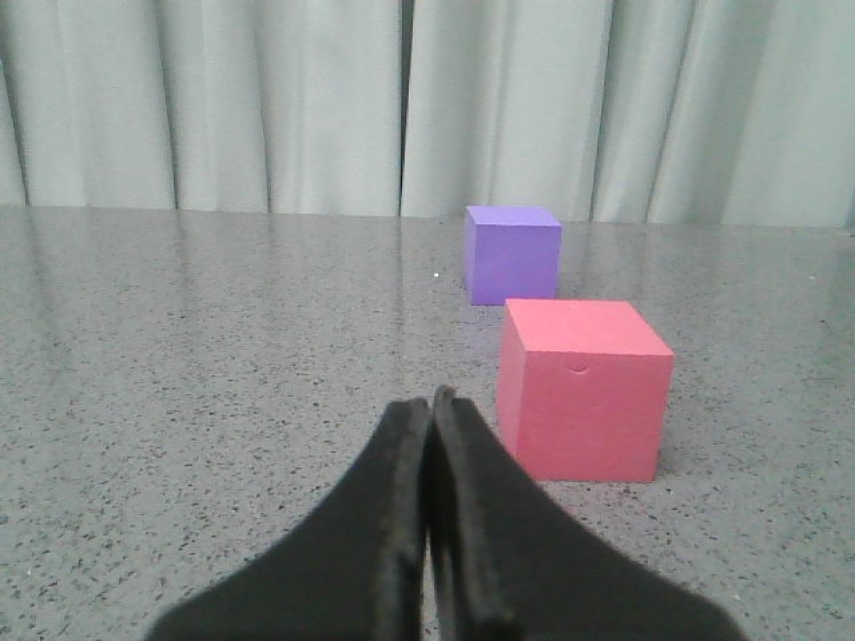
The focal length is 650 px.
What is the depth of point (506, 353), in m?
0.303
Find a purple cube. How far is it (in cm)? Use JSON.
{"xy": [512, 241], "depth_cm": 45.5}
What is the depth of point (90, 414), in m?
0.314
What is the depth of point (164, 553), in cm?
23.0
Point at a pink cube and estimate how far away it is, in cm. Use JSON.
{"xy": [585, 367], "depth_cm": 25.8}
